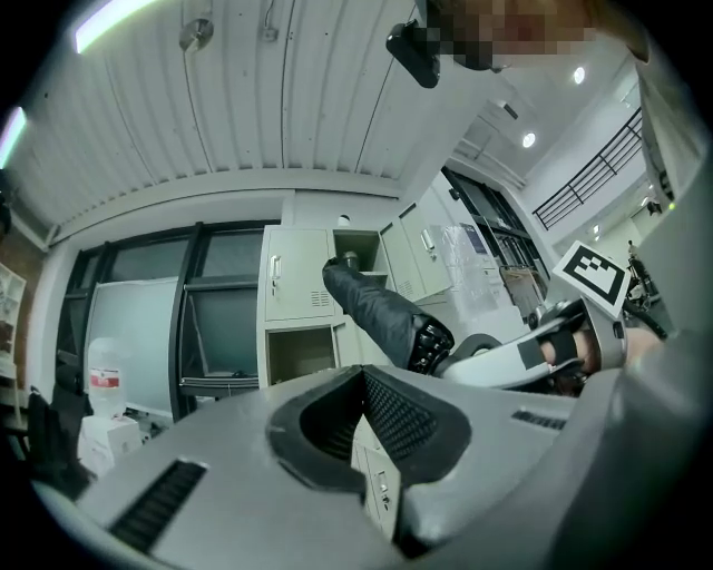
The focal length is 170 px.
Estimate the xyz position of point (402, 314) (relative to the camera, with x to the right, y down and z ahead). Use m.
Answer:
(0.043, 0.031, 0.160)

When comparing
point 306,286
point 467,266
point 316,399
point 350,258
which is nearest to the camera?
point 316,399

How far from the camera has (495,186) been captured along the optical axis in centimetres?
426.4

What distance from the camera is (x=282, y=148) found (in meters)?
1.213

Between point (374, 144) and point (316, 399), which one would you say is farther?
point (374, 144)

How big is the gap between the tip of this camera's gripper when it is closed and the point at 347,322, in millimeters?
434

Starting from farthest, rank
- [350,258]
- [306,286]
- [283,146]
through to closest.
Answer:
[283,146]
[350,258]
[306,286]

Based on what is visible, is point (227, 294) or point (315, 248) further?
point (227, 294)

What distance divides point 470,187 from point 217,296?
5871 millimetres

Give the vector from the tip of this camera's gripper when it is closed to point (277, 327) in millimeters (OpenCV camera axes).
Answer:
(-298, 109, 449)

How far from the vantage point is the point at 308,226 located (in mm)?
769

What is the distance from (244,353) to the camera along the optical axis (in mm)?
1204

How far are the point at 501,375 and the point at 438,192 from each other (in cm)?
275.8

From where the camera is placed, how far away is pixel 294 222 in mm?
1314

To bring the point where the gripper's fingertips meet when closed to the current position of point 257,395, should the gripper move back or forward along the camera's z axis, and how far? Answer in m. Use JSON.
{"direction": "back", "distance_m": 0.049}

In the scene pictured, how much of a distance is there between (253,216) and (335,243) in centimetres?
124.6

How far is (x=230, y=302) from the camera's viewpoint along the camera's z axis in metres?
1.250

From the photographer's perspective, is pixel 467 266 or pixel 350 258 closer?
pixel 350 258

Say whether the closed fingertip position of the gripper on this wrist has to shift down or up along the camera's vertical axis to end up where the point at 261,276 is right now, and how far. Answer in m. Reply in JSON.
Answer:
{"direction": "up", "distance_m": 0.078}

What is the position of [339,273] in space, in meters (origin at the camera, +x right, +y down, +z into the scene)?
(-0.030, -0.015, 0.258)

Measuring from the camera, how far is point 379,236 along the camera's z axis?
2.869ft

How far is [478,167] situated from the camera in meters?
3.811

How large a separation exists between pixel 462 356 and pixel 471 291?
1024mm

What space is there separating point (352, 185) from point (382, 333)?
1.771m

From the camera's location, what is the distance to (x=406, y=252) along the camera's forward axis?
28.94 inches

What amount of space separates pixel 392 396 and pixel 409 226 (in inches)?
29.79

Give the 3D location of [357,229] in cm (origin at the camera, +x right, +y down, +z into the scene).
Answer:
(-0.9, -27.3, 84.1)
